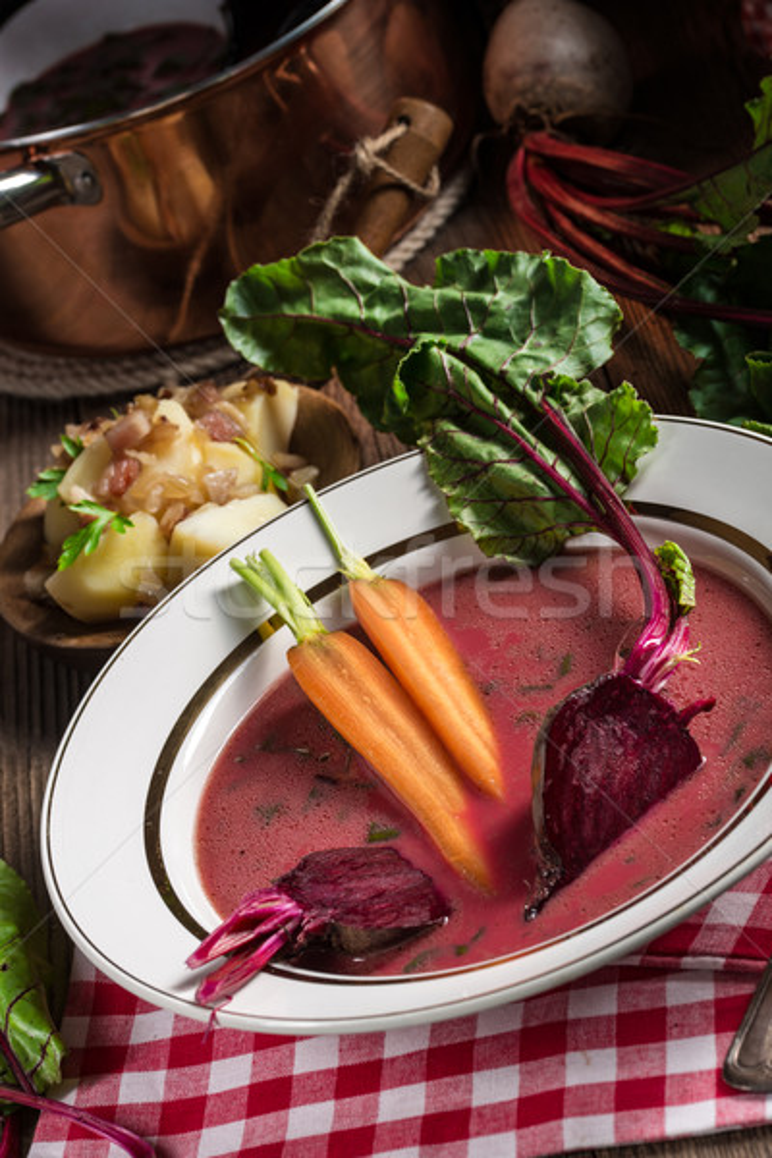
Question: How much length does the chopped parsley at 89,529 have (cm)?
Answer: 2.5 cm

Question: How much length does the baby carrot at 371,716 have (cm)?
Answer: 11.6 cm

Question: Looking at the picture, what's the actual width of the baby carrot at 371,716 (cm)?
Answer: 2.1 cm

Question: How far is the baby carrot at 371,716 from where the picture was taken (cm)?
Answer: 56.6 cm

